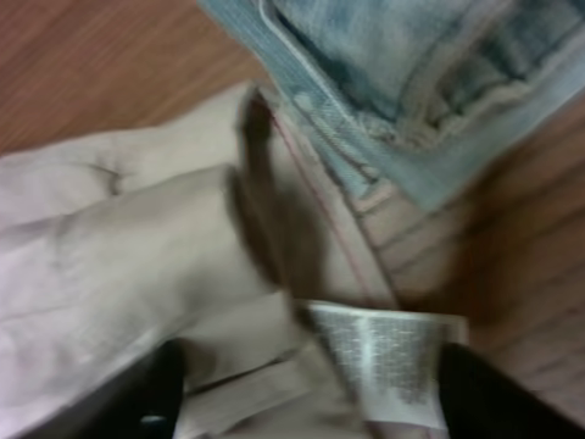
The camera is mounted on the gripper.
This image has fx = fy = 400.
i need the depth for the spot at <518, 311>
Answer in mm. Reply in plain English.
That's 104 millimeters.
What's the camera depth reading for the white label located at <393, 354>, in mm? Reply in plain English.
Roughly 107 millimeters from the viewpoint.
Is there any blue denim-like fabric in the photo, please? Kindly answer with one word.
Yes
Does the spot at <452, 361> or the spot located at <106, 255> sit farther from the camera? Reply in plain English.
The farther one is the spot located at <106, 255>.
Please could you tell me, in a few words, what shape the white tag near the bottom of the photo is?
Roughly rectangular
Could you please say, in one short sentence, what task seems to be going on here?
The gripper seems to be handling or sorting clothes.
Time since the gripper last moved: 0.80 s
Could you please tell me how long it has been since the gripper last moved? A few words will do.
0.80 s
